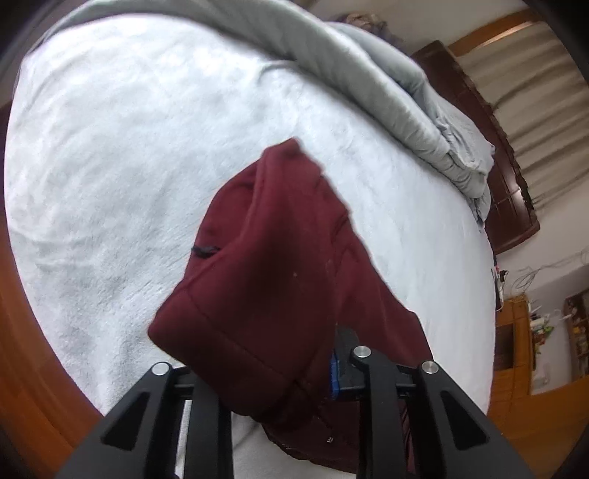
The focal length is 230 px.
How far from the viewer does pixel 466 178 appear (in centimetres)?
89.9

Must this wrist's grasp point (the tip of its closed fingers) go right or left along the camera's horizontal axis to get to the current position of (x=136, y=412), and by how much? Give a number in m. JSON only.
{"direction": "left", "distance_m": 0.047}

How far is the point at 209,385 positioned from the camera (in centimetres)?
6.1

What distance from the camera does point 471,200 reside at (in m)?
1.105

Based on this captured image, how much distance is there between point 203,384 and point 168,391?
0.042 feet

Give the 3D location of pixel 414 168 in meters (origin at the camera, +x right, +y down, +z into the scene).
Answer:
(0.353, -0.228, 0.552)

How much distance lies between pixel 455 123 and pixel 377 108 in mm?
679

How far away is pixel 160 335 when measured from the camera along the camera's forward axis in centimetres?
5.7

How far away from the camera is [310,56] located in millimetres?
375

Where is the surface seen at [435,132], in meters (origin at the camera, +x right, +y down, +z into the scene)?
(0.537, -0.432, 0.641)

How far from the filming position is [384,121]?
0.573 metres

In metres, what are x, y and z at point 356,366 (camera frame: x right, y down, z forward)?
(0.024, 0.043, 0.073)

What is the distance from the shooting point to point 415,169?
557 millimetres

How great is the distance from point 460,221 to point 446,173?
0.261 meters

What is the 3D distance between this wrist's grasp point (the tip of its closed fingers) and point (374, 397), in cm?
8.1

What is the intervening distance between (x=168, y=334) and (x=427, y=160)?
3.160 feet

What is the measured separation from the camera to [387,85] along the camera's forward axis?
0.454 meters

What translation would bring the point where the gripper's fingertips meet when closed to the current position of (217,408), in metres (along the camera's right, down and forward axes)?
(-0.021, 0.010, -0.080)

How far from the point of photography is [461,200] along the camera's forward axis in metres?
0.941

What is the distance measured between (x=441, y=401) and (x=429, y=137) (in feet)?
2.810

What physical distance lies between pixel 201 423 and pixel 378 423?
47mm
